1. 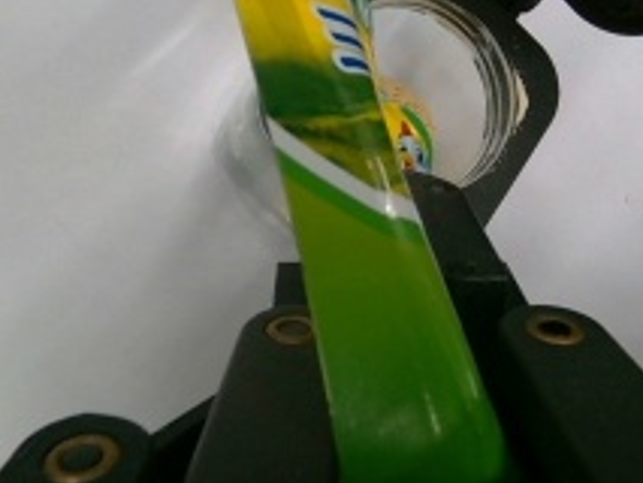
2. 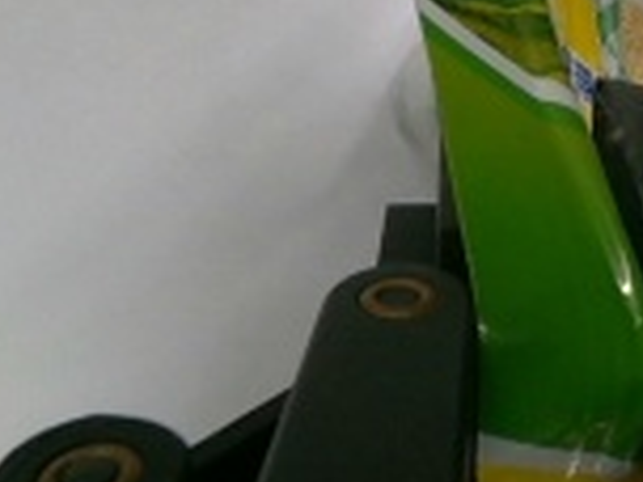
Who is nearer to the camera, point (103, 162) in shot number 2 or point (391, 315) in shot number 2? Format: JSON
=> {"estimate": "point (391, 315) in shot number 2"}
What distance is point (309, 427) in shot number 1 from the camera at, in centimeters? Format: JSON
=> {"estimate_cm": 6.5}
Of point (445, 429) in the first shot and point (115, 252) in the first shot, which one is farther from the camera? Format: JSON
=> {"estimate": "point (115, 252) in the first shot"}
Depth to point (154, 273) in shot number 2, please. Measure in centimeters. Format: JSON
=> {"estimate_cm": 25.3}
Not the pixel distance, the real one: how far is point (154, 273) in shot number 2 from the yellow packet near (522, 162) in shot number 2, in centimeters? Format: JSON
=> {"estimate_cm": 17.6}
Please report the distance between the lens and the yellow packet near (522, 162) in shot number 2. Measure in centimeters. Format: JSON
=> {"estimate_cm": 9.0}
